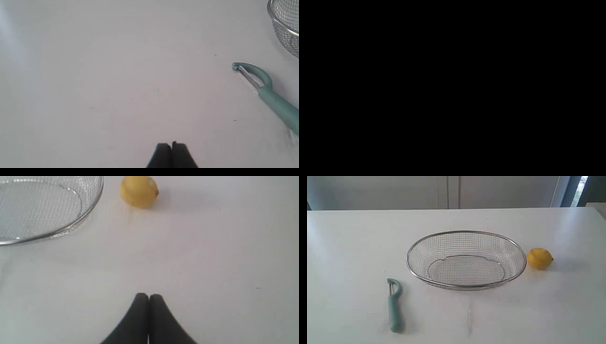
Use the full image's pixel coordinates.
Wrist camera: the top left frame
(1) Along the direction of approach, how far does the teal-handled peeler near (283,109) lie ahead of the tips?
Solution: 168 millimeters
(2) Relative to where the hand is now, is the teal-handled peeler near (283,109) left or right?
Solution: Right
